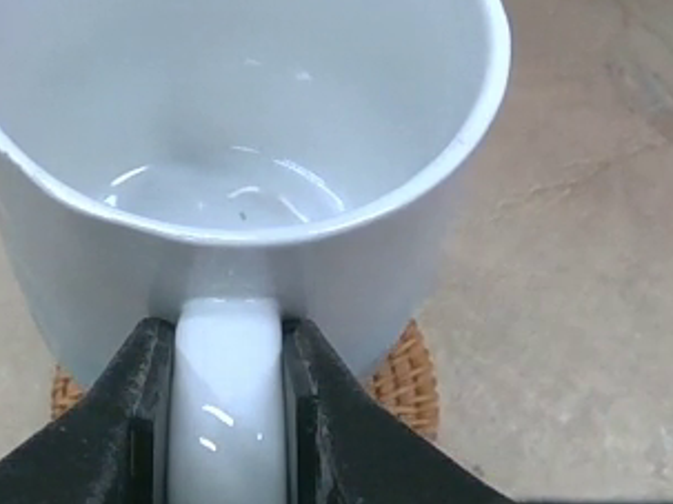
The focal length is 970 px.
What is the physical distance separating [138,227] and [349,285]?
0.033m

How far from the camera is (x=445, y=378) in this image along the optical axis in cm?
26.4

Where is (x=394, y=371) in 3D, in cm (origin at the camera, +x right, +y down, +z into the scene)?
(1.4, 3.1, 25.4)

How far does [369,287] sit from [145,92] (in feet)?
0.244

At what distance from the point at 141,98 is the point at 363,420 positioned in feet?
0.362

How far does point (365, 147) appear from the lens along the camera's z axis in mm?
196

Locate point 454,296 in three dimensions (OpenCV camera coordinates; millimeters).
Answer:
(32, 12, 273)

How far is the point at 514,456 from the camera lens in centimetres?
25.8

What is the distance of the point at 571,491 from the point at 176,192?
0.434 ft

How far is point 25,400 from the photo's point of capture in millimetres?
245

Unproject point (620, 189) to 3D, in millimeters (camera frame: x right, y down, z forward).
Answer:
(82, -18, 293)

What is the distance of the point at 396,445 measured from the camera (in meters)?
0.097

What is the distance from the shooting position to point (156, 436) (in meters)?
0.117

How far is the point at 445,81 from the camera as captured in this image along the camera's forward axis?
0.170m

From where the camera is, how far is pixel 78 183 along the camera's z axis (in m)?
0.187

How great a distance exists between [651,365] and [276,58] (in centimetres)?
14.4

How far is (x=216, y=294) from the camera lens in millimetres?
136
